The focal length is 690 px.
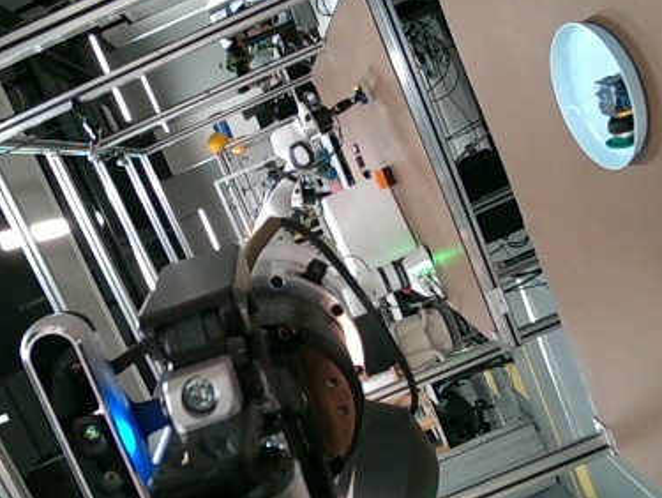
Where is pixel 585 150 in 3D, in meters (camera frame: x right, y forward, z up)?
(0.350, 0.966, 0.135)

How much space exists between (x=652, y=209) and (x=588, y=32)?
0.740 feet

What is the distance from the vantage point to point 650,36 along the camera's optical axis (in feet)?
2.32

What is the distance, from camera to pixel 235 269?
22.8 cm

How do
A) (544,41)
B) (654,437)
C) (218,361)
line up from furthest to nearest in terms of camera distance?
1. (654,437)
2. (544,41)
3. (218,361)

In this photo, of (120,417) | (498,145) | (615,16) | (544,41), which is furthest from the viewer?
(498,145)

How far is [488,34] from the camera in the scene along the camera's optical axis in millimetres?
1141

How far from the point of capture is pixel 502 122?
4.089ft

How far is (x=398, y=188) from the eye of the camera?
8.994 feet

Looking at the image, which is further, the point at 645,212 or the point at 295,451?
the point at 645,212

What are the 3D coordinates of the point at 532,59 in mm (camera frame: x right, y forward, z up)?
(289, 1009, 273)

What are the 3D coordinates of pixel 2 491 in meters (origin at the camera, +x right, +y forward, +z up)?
(-0.659, 1.314, -0.487)

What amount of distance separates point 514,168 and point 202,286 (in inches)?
45.26

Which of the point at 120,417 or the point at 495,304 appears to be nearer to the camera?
the point at 120,417

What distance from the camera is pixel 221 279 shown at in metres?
0.21

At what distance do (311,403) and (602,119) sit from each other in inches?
27.22

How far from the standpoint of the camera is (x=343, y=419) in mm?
281

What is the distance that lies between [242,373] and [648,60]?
68.2cm

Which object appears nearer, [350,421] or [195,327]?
[195,327]

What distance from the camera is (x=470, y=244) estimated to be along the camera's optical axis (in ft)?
6.64

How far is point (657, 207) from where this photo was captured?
83.4cm

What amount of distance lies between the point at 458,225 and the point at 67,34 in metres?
1.19

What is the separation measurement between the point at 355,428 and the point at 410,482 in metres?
0.15
